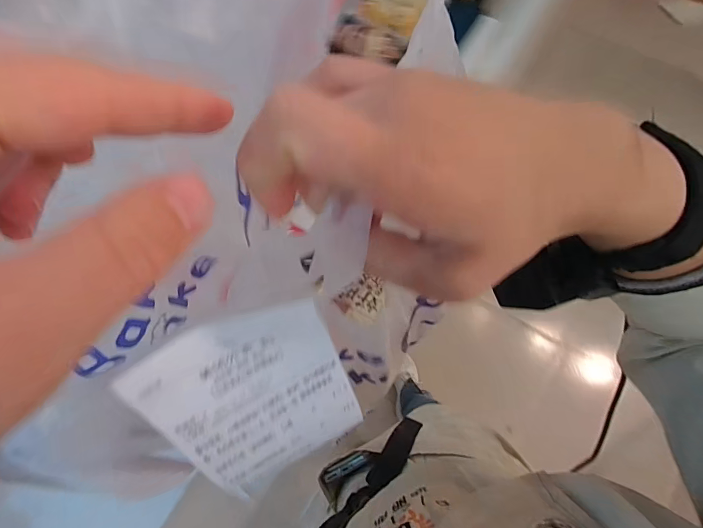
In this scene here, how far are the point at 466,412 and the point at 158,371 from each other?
57.02 inches

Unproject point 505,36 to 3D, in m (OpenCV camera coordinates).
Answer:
(0.613, -0.907, 1.559)

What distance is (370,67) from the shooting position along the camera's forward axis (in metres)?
0.15

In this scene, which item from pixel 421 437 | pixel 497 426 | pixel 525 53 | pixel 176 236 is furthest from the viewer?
pixel 525 53

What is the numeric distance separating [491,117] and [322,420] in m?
0.16

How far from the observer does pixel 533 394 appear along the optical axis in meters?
1.26

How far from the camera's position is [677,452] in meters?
0.26

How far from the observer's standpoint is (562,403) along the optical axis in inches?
46.82

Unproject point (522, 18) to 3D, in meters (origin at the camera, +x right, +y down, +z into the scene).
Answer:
(0.660, -0.944, 1.510)

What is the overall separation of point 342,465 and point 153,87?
1.709 feet

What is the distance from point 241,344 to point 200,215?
0.08m

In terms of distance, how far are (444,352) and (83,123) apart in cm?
147.7

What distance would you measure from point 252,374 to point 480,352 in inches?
52.93

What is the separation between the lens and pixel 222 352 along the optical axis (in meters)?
0.16

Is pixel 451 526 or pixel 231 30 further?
pixel 451 526

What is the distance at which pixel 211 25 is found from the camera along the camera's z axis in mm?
143

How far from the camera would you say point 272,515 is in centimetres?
132.3

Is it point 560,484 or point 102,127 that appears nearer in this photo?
point 102,127

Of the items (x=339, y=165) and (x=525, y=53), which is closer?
(x=339, y=165)

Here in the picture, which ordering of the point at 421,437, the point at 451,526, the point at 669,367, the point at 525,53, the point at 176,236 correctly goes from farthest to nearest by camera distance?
the point at 525,53 > the point at 421,437 > the point at 451,526 > the point at 669,367 > the point at 176,236

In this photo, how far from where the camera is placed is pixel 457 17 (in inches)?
28.89

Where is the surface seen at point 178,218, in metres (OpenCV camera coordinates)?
(-0.039, -0.010, 0.089)

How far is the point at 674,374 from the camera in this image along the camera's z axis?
0.824ft
